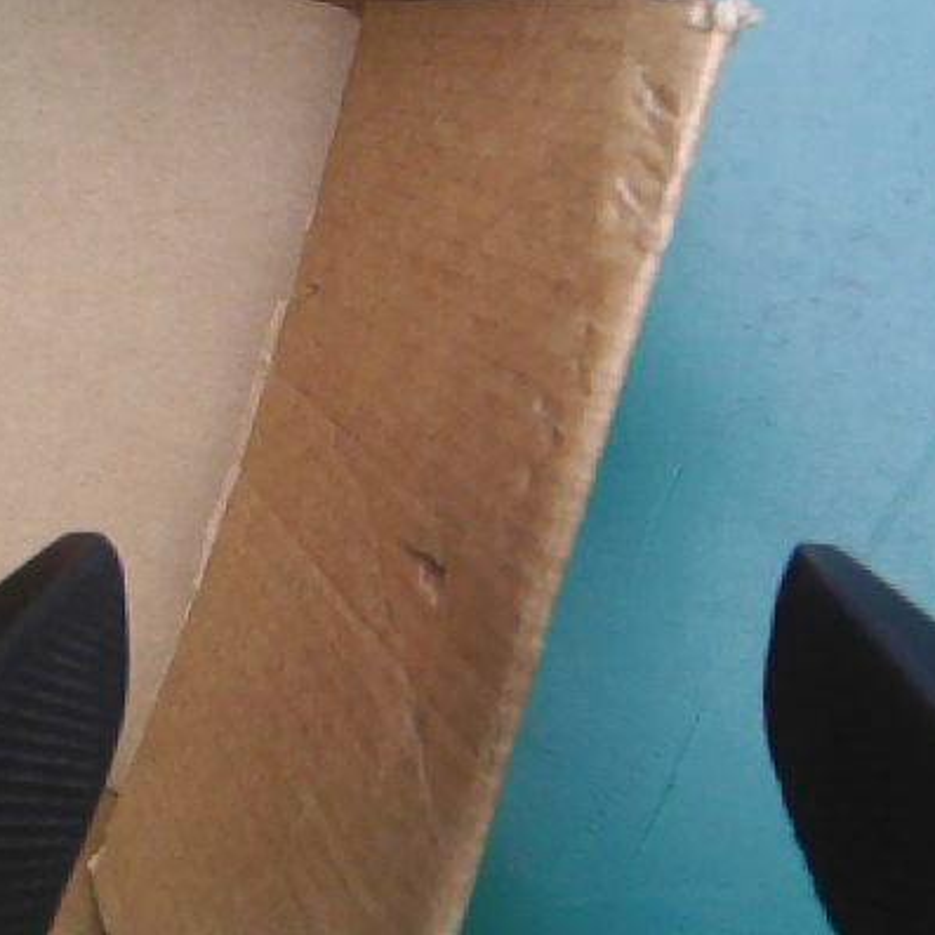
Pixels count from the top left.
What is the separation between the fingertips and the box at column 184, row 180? about 150 millimeters
